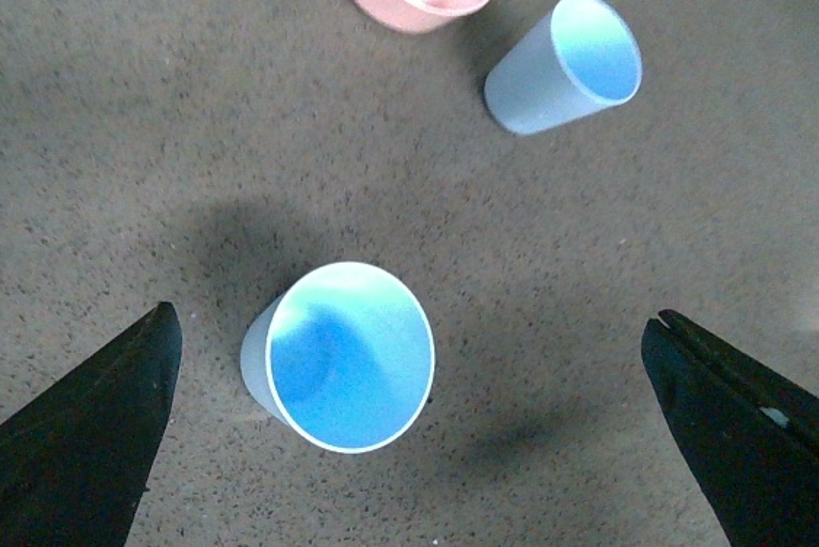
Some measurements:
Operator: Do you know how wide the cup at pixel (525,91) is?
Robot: Approx. 2.6 inches
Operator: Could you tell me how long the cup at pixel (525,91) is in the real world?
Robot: Approx. 3.8 inches
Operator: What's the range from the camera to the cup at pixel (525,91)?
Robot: Approx. 15.0 inches
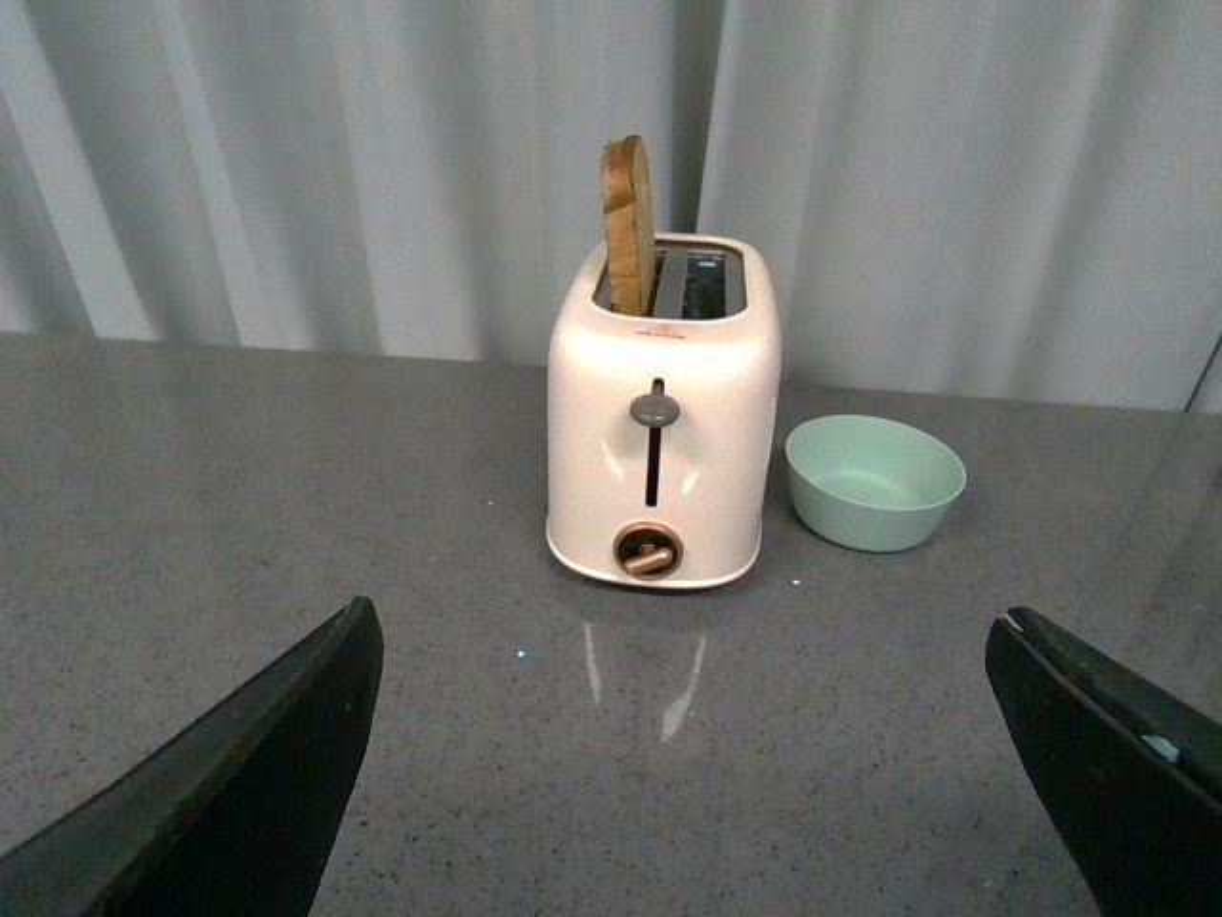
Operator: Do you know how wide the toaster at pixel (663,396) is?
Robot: Approx. 4.7 inches
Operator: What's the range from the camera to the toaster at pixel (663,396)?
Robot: Approx. 14.5 inches
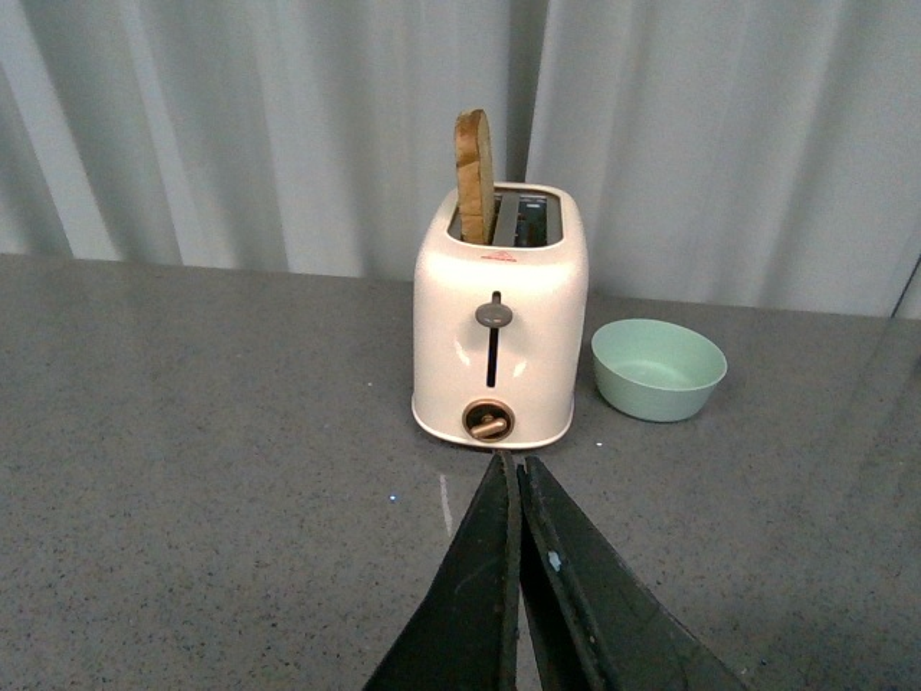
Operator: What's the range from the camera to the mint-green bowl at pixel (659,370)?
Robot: Approx. 22.7 inches
